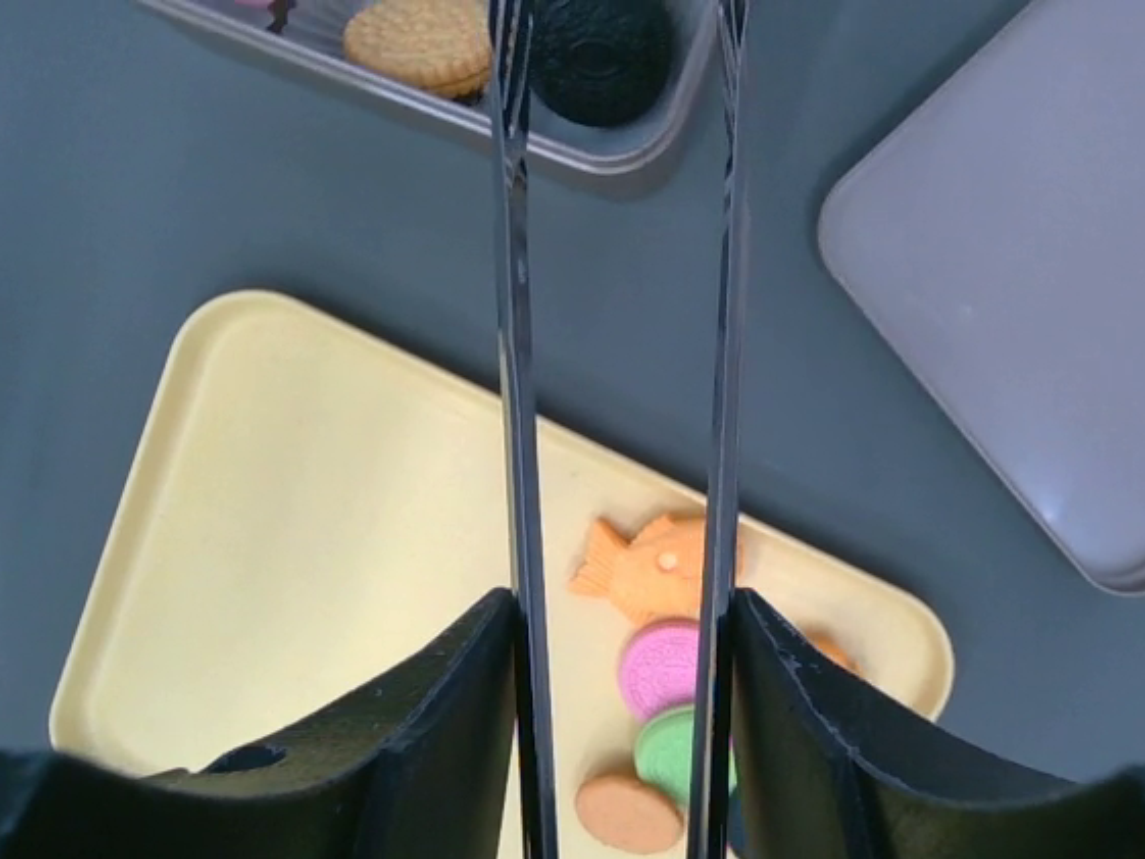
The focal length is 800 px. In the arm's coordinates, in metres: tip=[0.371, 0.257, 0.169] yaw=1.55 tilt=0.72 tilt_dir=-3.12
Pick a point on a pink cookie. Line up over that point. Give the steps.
Pink cookie: at (658, 668)
Where the gripper would land: (642, 491)
Error right in the image ~ 0.007 m
Error up in the image ~ -0.068 m
Image right, in the arm's axes = (cos(yaw), sin(yaw)) = (cos(1.55), sin(1.55)) = (0.021, 1.000)
Image up, in the arm's axes = (-sin(yaw), cos(yaw)) = (-1.000, 0.021)
Move = error right * image right + error up * image up = 0.007 * (0.021, 1.000) + (-0.068) * (-1.000, 0.021) = (0.068, 0.006) m
Target = tip + move = (0.371, 0.257) + (0.068, 0.006) = (0.439, 0.263) m
Distance to move = sqrt(0.068**2 + 0.006**2) = 0.068 m
Already lined up (within 0.02 m)? 0.068 >= 0.02, so no
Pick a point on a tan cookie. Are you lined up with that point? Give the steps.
Tan cookie: at (627, 815)
Where the gripper would land: (642, 491)
Error right in the image ~ -0.003 m
Error up in the image ~ -0.127 m
Image right, in the arm's axes = (cos(yaw), sin(yaw)) = (cos(1.55), sin(1.55)) = (0.021, 1.000)
Image up, in the arm's axes = (-sin(yaw), cos(yaw)) = (-1.000, 0.021)
Move = error right * image right + error up * image up = -0.003 * (0.021, 1.000) + (-0.127) * (-1.000, 0.021) = (0.127, -0.006) m
Target = tip + move = (0.371, 0.257) + (0.127, -0.006) = (0.498, 0.251) m
Distance to move = sqrt(0.127**2 + (-0.006)**2) = 0.127 m
Lined up (within 0.02 m)? 0.127 >= 0.02, so no
